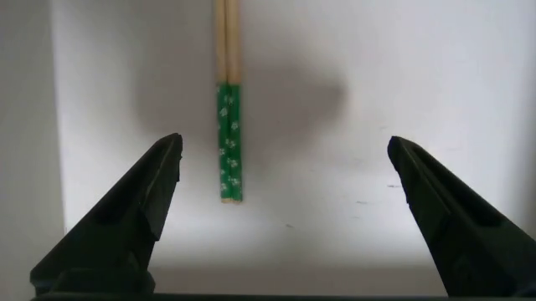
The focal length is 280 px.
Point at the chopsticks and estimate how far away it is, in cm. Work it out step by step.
Location: (228, 125)
Edges: (217, 101), (240, 100)
Size in pixels = √((240 - 217)² + (101 - 100)²) = 23 px
Physical size ≈ 1.4 cm
Depth = focal length × physical size / size in pixels = 280 × 1.4 / 23 = 17.0 cm
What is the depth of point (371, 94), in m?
0.180
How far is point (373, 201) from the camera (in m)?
0.191
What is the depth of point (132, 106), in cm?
16.7
